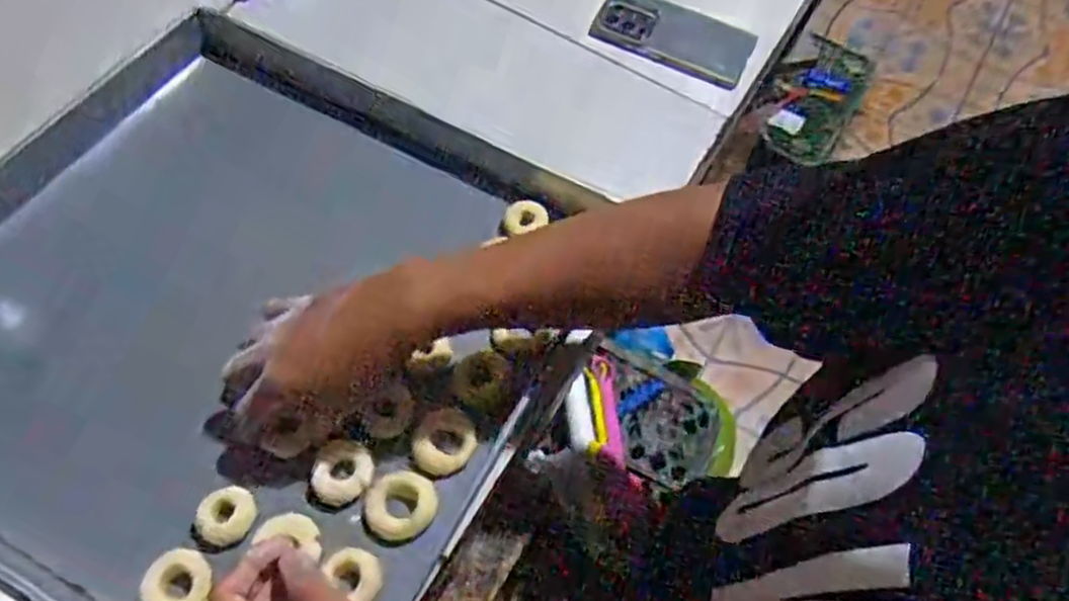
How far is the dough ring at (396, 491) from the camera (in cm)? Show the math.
Edge pixels: (363, 506), (438, 506)
True size ≈ 5.4 cm
Apparent size = 438 − 363 = 75 px
Focal length ≈ 710 px
Depth = focal length × true size ÷ apparent size = 710 × 5.4 ÷ 75 = 51.1 cm
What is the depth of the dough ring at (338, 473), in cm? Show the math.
Edge pixels: (340, 439), (340, 507)
True size ≈ 4.9 cm
Apparent size = 507 − 439 = 68 px
Depth = focal length × true size ÷ apparent size = 710 × 4.9 ÷ 68 = 51.2 cm
